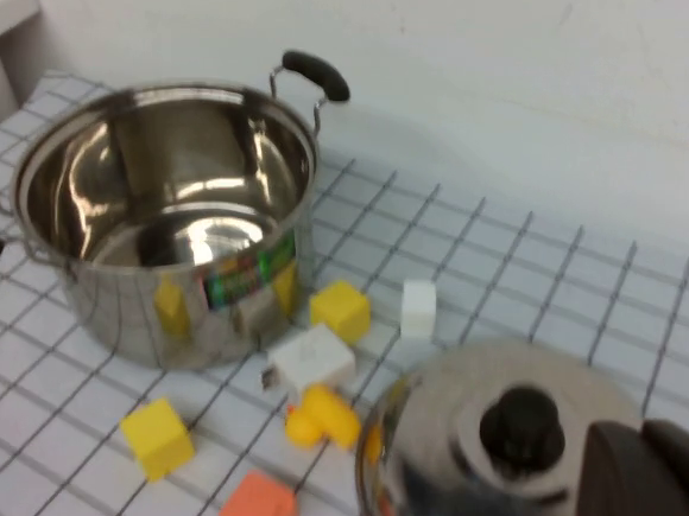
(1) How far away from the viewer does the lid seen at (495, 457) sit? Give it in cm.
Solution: About 46.0 cm from the camera.
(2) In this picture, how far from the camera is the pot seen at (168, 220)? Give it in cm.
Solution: The pot seen at (168, 220) sits about 66.5 cm away.
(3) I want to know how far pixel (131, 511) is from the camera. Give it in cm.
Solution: Somewhere near 49.0 cm.
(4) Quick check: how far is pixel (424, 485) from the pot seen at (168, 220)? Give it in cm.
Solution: 34.7 cm or so.
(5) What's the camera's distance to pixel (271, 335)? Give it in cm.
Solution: Pixel (271, 335) sits about 58.4 cm away.
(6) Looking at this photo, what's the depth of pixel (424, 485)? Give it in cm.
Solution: Somewhere near 46.1 cm.
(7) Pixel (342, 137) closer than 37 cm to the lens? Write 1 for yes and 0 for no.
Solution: 0
